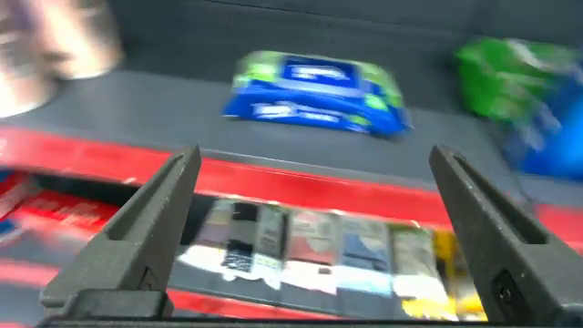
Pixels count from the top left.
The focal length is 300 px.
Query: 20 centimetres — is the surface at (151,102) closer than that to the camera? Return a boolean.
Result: False
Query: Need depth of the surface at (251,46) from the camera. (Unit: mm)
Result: Approx. 510 millimetres
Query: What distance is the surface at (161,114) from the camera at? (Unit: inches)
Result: Approx. 13.8 inches
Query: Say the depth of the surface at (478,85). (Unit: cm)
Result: Approx. 39.6 centimetres
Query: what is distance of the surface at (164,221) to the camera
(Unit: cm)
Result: Approx. 9.1 centimetres
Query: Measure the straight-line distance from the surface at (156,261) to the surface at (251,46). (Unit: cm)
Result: Approx. 48.3 centimetres
